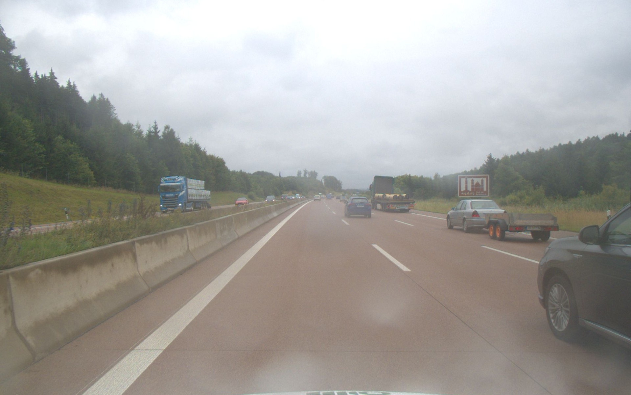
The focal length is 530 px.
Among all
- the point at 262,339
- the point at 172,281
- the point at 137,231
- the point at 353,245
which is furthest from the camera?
the point at 353,245

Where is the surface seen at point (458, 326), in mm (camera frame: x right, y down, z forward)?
(1660, 1512, 6367)

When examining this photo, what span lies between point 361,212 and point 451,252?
21539mm

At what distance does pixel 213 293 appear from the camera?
8.30 metres

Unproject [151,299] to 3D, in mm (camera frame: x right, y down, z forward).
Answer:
(-2517, 1486, 7893)

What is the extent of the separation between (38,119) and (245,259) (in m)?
79.0

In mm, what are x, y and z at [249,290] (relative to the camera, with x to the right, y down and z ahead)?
(-1157, 1495, 8681)

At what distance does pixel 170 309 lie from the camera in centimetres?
713

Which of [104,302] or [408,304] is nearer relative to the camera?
[104,302]

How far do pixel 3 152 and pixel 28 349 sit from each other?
68.9 m

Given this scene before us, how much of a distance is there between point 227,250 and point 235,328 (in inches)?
344

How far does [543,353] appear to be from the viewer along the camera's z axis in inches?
206

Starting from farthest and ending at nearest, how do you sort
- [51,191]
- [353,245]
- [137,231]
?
1. [51,191]
2. [353,245]
3. [137,231]

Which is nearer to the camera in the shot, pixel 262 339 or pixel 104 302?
pixel 262 339

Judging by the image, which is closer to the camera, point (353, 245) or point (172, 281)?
point (172, 281)

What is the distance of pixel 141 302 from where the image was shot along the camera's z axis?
7654 millimetres

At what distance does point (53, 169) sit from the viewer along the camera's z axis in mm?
74129

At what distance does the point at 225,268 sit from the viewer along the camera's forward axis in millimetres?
11281

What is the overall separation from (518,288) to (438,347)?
4.08 m

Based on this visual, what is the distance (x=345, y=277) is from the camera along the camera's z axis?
9.99 metres

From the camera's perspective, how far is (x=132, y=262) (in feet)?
26.3

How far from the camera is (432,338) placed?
585 cm

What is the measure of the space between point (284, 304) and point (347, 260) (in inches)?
208
